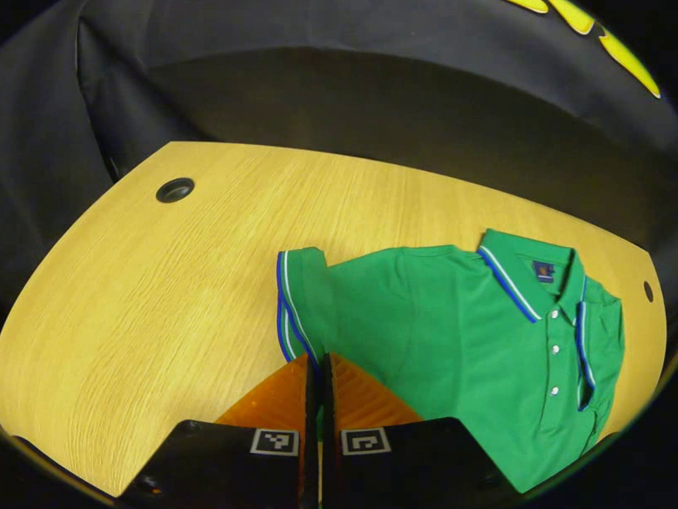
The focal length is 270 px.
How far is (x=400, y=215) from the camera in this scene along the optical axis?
25.6cm

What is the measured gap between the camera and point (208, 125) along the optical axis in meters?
0.322

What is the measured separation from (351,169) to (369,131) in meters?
0.059

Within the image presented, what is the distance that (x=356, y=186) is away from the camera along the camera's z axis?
11.06 inches

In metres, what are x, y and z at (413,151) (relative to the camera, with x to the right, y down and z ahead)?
(0.093, -0.142, 0.296)

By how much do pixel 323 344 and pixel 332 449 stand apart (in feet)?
0.304

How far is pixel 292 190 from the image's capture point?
0.271m

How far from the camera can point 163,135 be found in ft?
1.169

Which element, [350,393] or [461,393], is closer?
[350,393]

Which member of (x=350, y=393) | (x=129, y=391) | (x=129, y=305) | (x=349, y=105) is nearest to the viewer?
(x=350, y=393)

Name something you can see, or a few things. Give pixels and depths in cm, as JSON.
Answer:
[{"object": "desk", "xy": [140, 311], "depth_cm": 17.3}]

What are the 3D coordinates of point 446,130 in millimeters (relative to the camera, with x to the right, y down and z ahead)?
(124, -159, 256)

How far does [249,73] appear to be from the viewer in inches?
9.34

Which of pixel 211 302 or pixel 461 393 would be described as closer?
pixel 461 393

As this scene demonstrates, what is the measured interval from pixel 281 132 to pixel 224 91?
105mm

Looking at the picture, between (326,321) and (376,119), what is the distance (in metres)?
0.252

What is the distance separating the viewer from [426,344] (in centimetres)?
17.1

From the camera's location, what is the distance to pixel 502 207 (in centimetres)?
28.1
